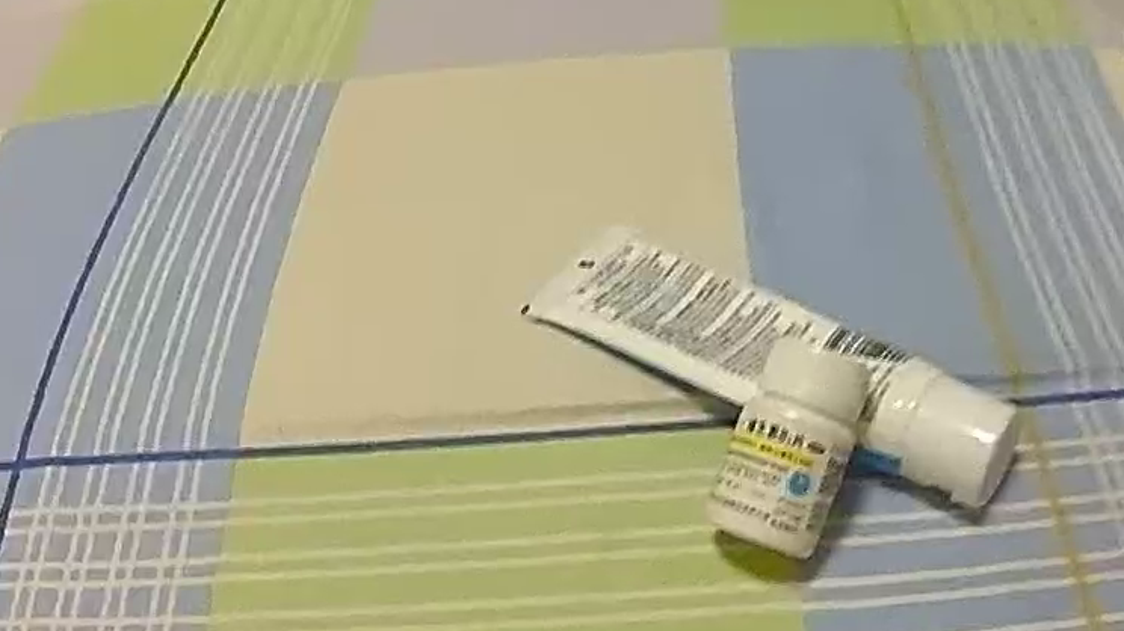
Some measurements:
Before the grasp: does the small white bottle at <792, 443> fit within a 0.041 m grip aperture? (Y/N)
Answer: Y.
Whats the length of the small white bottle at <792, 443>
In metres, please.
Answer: 0.049 m.
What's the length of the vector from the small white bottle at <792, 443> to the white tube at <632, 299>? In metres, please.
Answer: 0.087 m.
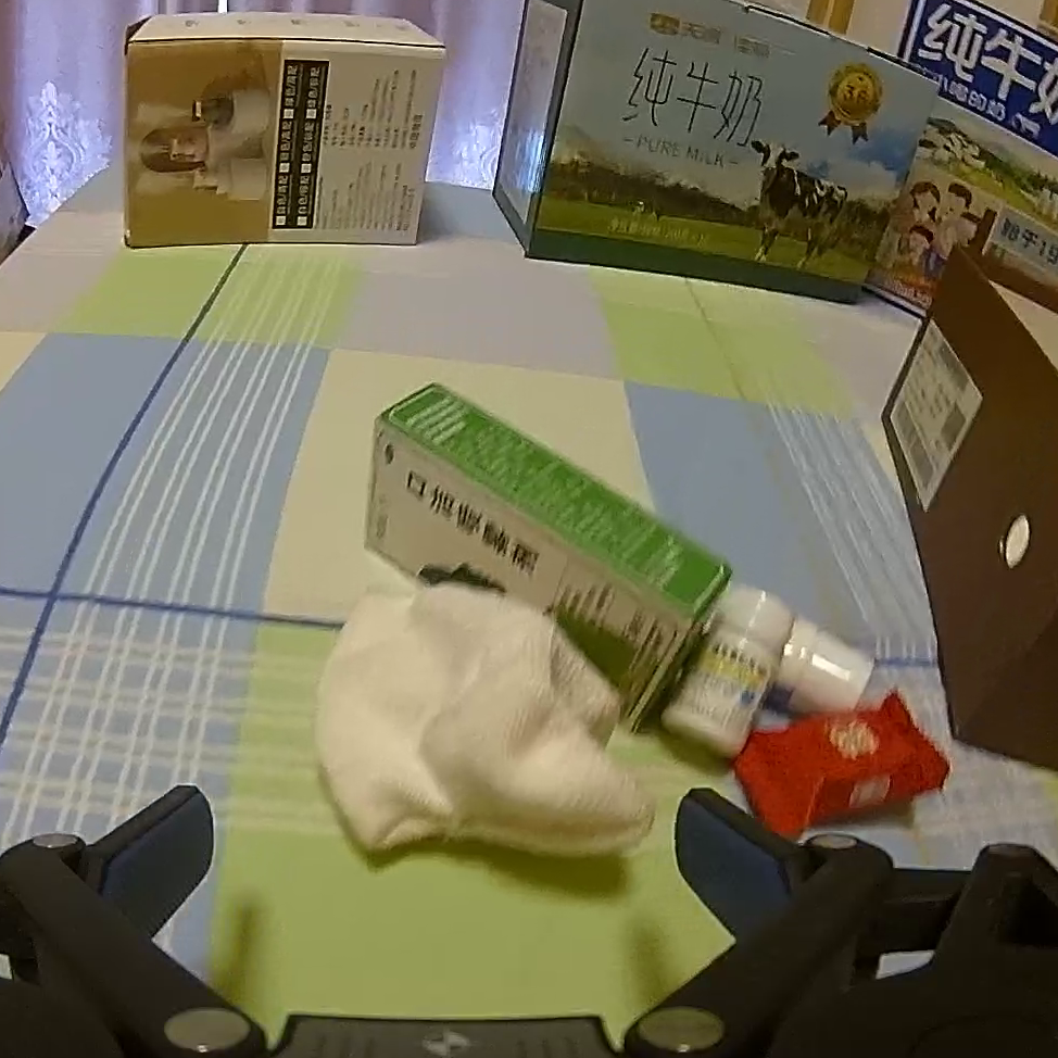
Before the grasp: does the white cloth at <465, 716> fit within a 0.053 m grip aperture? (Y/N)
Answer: N.
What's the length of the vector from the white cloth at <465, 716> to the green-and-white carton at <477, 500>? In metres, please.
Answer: 0.079 m.
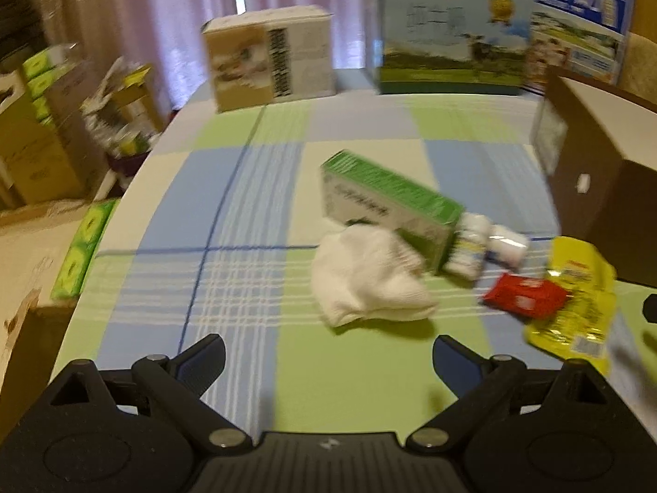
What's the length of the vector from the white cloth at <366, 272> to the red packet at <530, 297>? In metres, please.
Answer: 0.122 m.
